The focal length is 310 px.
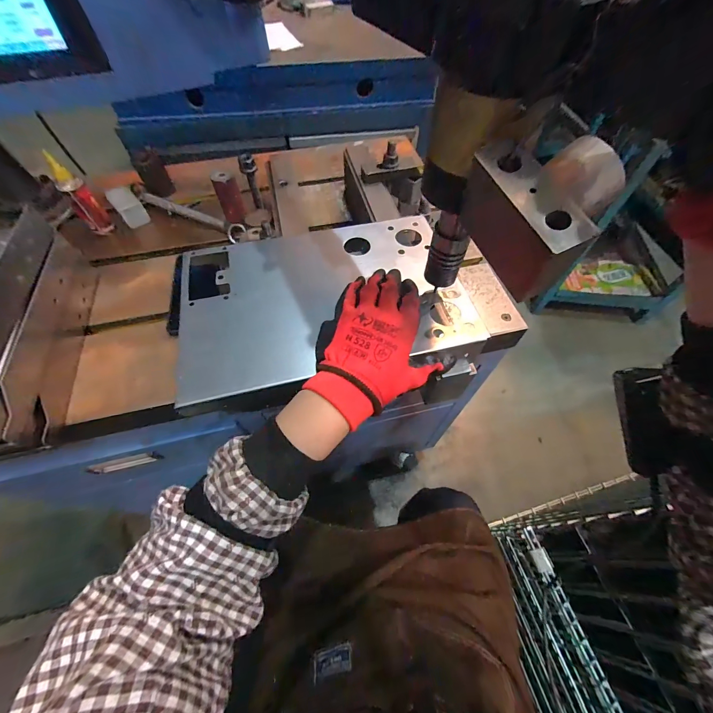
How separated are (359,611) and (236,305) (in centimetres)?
44.4

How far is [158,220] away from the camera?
60.5 cm

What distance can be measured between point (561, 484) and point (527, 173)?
1207mm

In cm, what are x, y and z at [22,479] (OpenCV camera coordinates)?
(-121.0, 44.5, 113.2)

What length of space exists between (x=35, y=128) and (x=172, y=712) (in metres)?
1.00

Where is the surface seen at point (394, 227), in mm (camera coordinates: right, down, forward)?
(48, -164, 397)

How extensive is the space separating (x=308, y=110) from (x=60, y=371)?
1.04 m

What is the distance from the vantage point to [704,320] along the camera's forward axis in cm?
15.0

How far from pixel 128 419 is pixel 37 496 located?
127.7 centimetres

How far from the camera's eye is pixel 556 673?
1.905 ft

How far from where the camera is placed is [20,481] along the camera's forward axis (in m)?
1.13

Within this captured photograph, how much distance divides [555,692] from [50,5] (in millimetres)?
1390

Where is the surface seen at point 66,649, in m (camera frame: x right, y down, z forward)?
(-0.169, 0.170, 0.182)

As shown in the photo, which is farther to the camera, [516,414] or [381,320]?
[516,414]

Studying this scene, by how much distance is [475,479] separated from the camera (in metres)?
1.09

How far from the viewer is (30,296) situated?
0.39 meters

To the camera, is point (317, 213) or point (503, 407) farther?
point (503, 407)

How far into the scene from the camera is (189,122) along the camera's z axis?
3.252 ft

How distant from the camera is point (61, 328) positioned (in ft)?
1.40

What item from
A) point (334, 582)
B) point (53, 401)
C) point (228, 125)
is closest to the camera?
point (53, 401)

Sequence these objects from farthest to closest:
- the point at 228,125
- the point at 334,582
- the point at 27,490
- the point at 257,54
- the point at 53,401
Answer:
the point at 27,490
the point at 228,125
the point at 257,54
the point at 334,582
the point at 53,401

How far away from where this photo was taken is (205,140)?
41.10 inches

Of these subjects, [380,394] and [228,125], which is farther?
[228,125]
